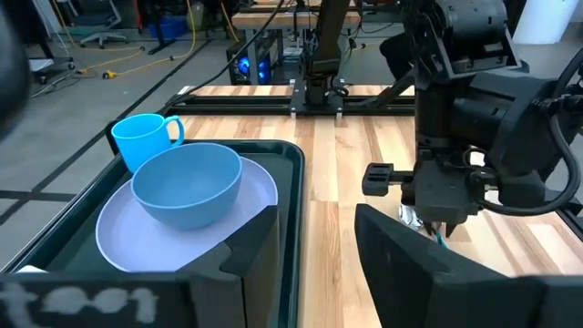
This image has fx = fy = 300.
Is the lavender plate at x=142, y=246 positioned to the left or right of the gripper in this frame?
Left.
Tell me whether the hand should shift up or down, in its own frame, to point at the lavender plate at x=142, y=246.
Down.
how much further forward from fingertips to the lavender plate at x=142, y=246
About 22.3 cm.
